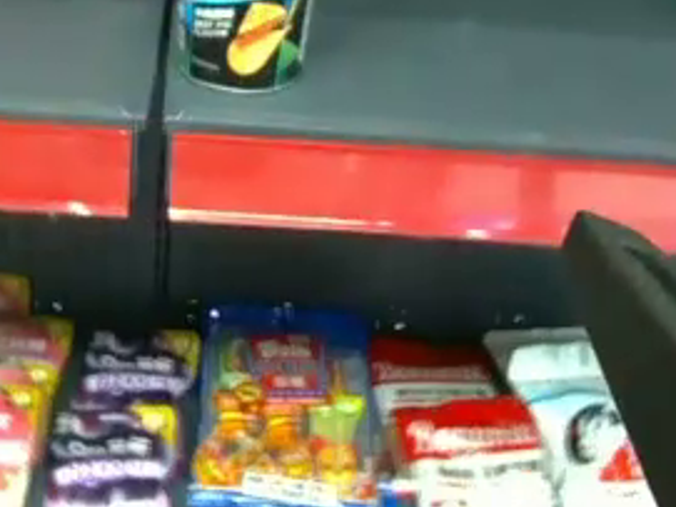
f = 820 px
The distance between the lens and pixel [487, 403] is 779 mm.
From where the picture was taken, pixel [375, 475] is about 715 mm away.
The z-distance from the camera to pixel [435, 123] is 405 mm.
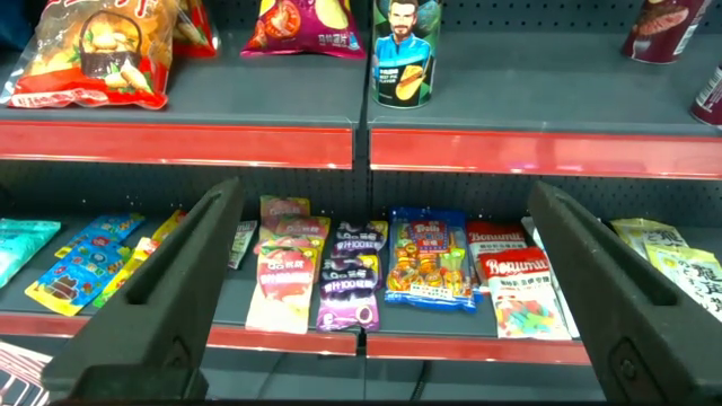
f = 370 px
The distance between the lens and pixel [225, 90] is 429 mm.
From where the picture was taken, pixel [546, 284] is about 677 mm away.
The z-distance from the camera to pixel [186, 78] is 458 mm.
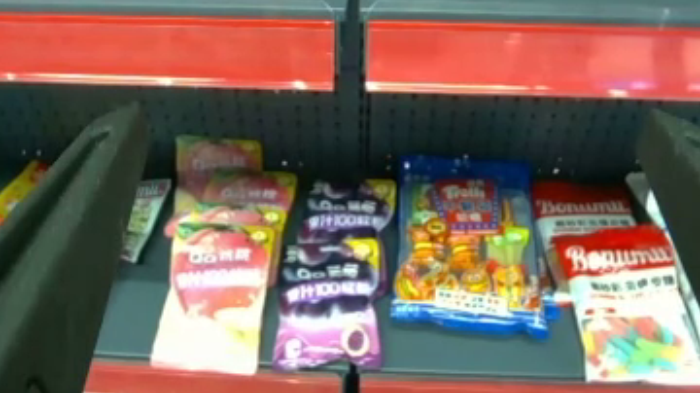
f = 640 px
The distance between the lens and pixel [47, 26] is 374 mm.
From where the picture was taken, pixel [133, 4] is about 366 mm away.
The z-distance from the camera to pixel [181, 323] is 681 mm.
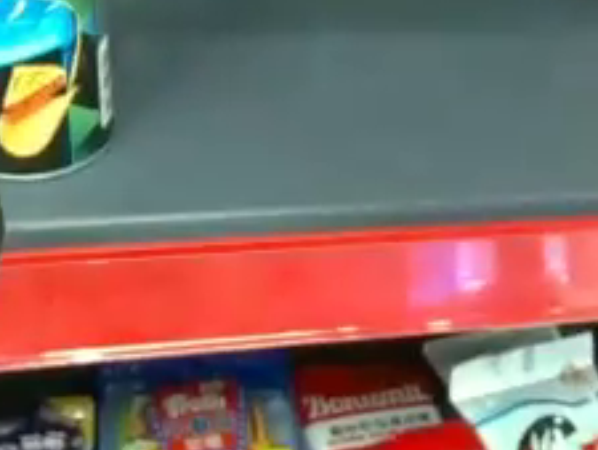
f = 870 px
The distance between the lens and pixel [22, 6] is 284 mm.
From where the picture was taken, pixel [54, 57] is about 299 mm away.
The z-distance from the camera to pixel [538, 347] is 742 mm.
